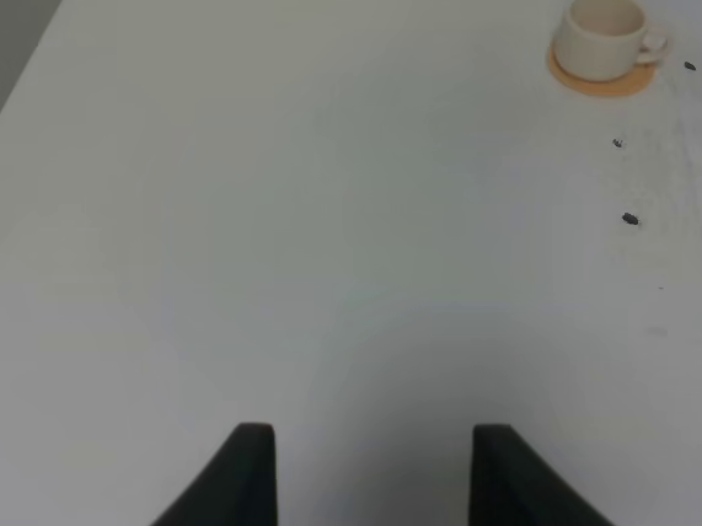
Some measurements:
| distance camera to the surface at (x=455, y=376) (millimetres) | 384 |
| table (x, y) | (x=330, y=214) |
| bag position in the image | not visible |
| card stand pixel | not visible |
